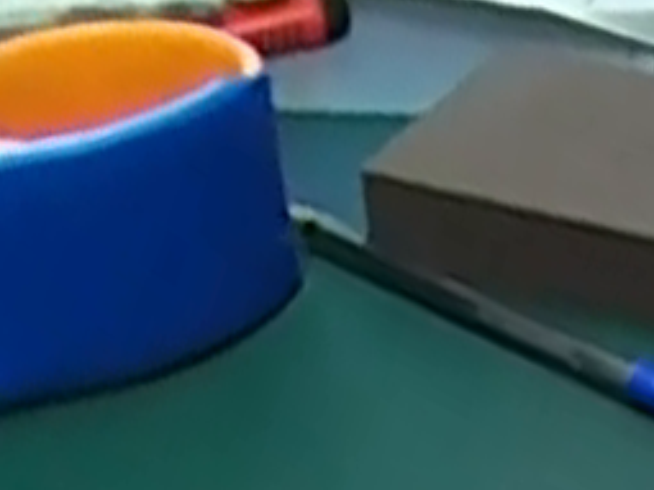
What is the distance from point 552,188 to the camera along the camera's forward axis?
17.77 inches

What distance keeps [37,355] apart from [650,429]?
0.14 meters

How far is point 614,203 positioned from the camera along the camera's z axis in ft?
1.45

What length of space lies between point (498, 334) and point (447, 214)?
35 millimetres

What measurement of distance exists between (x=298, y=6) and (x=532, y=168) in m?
0.16

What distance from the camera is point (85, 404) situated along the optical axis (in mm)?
464

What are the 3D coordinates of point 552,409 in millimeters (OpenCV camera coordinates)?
(50, 36, 434)

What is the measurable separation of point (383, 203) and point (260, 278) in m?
0.04

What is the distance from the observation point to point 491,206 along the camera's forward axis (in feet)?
1.52

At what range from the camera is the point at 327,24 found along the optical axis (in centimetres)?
58.8

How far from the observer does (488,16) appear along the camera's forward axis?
0.58m

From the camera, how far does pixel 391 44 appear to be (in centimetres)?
58.3

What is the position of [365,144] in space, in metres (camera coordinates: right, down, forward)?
(0.011, -0.028, 0.565)

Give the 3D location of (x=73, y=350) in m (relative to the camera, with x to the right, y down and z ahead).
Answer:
(-0.057, 0.024, 0.458)

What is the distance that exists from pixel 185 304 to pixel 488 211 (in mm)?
73

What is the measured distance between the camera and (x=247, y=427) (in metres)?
0.46

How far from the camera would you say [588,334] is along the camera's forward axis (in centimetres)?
44.1
